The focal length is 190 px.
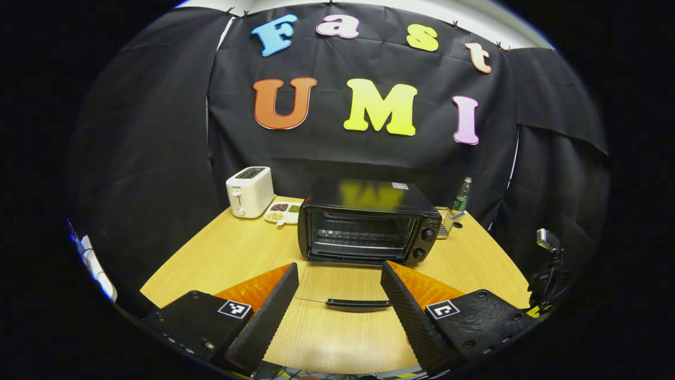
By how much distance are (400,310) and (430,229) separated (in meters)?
0.324

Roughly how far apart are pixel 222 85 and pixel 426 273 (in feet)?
3.774

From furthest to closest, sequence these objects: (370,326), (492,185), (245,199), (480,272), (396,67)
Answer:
(492,185) → (396,67) → (245,199) → (480,272) → (370,326)

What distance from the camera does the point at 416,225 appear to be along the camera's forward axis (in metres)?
0.373

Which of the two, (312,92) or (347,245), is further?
(312,92)

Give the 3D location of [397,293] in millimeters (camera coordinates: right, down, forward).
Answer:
(40, 79, 102)

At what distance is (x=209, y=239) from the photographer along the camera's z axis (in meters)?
0.441

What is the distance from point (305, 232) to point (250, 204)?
28.3 cm

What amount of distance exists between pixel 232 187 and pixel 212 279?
336 millimetres

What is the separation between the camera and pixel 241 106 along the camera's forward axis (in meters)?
0.693

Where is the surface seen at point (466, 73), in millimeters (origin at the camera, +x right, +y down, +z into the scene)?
(641, -666, 567)

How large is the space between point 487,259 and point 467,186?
33.3 cm

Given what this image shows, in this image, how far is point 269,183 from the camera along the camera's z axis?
2.261 ft

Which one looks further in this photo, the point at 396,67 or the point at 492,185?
the point at 492,185

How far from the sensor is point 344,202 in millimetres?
396

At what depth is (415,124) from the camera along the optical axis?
738 millimetres

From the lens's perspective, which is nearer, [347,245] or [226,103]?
[347,245]

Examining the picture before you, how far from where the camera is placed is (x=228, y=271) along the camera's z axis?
35.3 cm

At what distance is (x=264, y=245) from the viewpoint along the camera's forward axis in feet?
1.558

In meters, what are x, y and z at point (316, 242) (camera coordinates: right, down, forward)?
(-0.054, 0.152, 0.449)

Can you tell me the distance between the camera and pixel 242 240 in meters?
0.477

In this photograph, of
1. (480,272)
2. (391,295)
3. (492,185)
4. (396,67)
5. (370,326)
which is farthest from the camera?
(492,185)

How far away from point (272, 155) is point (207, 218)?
50.4cm
